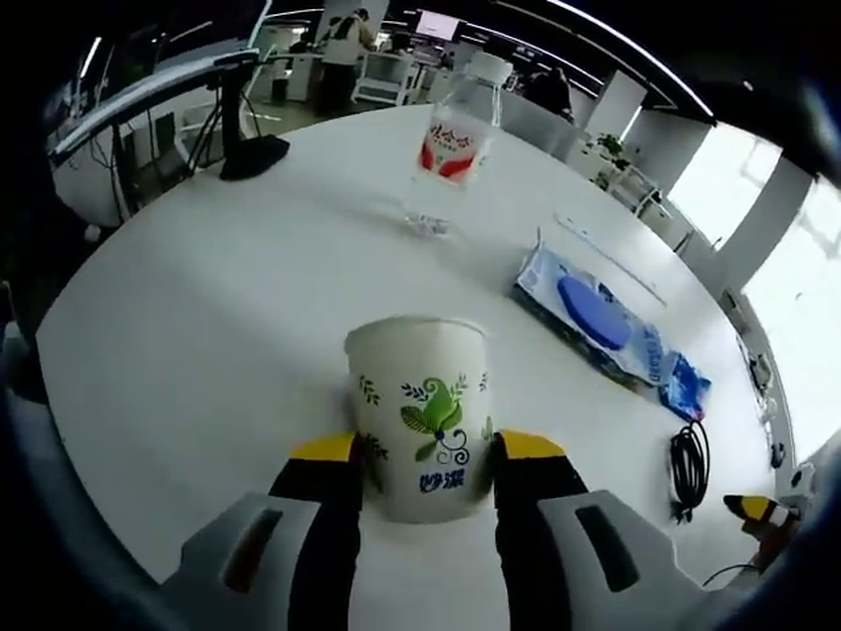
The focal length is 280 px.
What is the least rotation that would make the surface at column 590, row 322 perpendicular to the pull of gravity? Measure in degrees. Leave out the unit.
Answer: 4
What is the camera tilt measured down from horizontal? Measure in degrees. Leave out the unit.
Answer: 51
